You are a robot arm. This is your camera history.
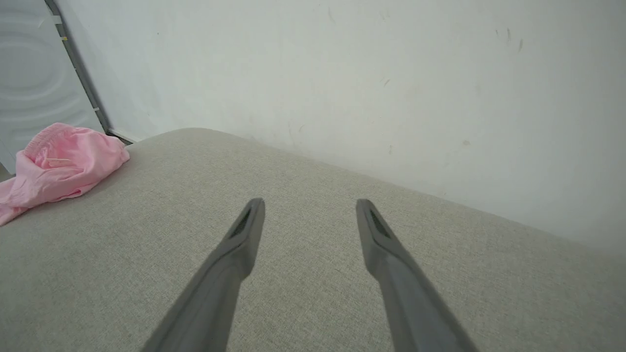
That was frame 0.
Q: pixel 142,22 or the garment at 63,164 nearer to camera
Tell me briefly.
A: The garment at 63,164 is the nearer one.
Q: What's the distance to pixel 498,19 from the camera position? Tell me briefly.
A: Looks like 311 mm.
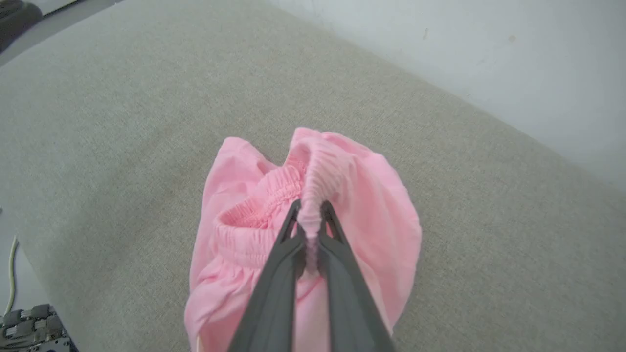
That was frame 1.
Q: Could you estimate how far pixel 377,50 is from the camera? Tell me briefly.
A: The depth is 503 mm.
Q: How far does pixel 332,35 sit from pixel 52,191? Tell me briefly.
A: Looks like 425 mm.
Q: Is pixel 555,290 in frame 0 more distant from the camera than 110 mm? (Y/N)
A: Y
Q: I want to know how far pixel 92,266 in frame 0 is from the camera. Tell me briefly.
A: I'd say 238 mm.
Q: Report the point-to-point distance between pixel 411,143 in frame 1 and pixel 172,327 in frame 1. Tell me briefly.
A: It's about 283 mm.
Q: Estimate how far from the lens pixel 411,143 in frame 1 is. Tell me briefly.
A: 263 mm.
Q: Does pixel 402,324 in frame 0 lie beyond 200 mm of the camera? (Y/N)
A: N
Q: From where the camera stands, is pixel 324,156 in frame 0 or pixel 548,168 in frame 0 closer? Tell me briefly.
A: Pixel 548,168 in frame 0 sits closer.
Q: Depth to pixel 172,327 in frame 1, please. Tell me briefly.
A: 190 mm.
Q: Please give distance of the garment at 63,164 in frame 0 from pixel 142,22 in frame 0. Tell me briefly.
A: roughly 728 mm
